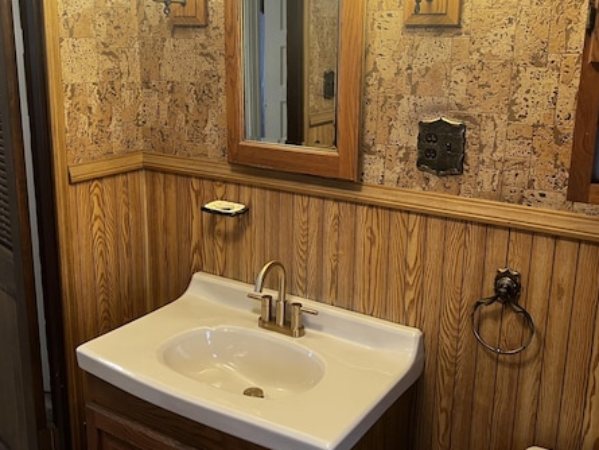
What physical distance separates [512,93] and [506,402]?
30.5 inches

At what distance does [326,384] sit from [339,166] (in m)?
0.57

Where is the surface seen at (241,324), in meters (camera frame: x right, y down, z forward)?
(-0.17, 0.30, 1.94)

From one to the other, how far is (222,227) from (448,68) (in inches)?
35.0

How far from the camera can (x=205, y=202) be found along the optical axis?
2080 mm

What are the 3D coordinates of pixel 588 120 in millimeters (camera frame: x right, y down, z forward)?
(541, -196, 1202)

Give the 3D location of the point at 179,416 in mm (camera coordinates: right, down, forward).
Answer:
(-297, 473, 1606)

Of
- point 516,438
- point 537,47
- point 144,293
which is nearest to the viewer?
point 537,47

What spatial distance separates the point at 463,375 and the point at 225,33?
1.16 m

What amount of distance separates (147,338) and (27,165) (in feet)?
2.13

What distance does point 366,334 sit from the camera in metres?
1.79

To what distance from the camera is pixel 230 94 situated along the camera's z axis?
1887 mm

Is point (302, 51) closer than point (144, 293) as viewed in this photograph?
Yes

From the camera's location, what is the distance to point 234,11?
1803mm

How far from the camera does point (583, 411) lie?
1.57 metres

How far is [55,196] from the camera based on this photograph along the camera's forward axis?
1.93 m

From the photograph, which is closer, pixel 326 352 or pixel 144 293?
pixel 326 352

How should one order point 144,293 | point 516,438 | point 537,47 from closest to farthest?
point 537,47, point 516,438, point 144,293

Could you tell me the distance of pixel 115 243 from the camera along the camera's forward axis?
7.06ft

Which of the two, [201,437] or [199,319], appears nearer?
[201,437]

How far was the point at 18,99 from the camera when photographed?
180cm

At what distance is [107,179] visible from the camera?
6.78 feet

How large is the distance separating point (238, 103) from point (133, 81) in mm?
441
